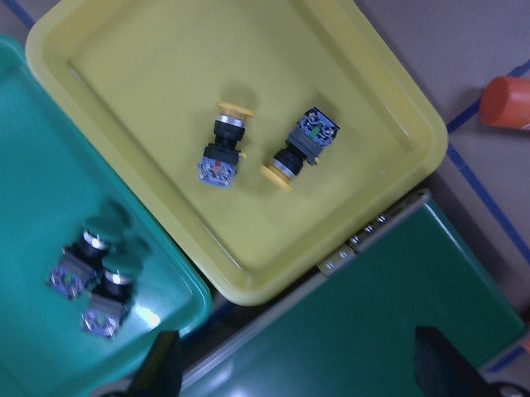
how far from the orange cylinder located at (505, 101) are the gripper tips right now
roughly 12.2 in
